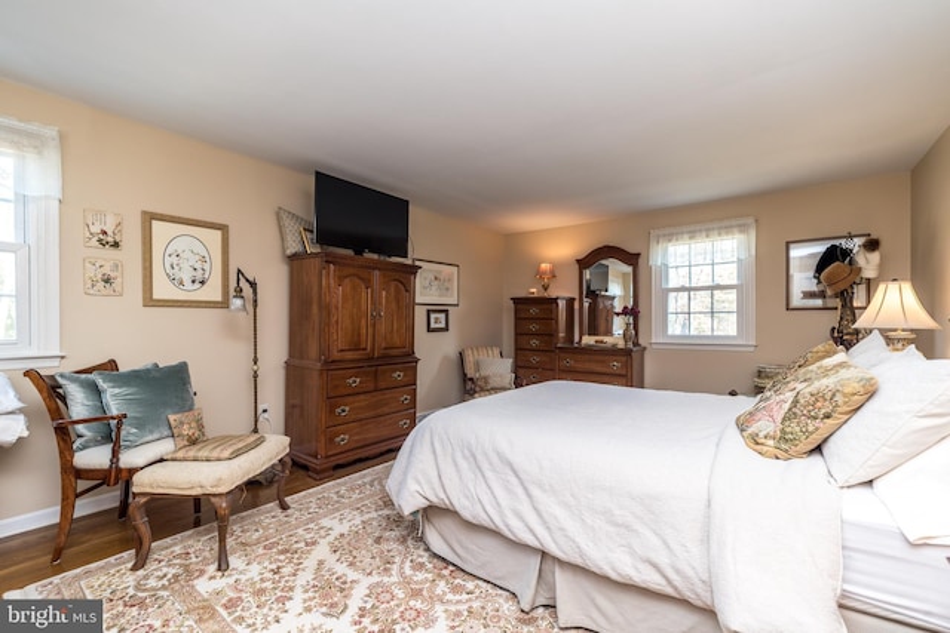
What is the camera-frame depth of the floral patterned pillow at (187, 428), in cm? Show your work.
Edges: (183, 411), (192, 445)
True span parallel to the image plane ≈ 19.2 cm
Apparent span = √((192 - 183)² + (445 - 411)²) = 35 px
Focal length ≈ 430 px
Depth = focal length × true span / apparent span = 430 × 19.2 / 35 = 235.9 cm
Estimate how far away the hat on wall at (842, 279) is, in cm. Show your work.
Edges: (824, 289), (859, 267)
True span parallel to the image plane ≈ 33.6 cm
Apparent span = √((859 - 824)² + (289 - 267)²) = 41 px
Depth = focal length × true span / apparent span = 430 × 33.6 / 41 = 352.4 cm
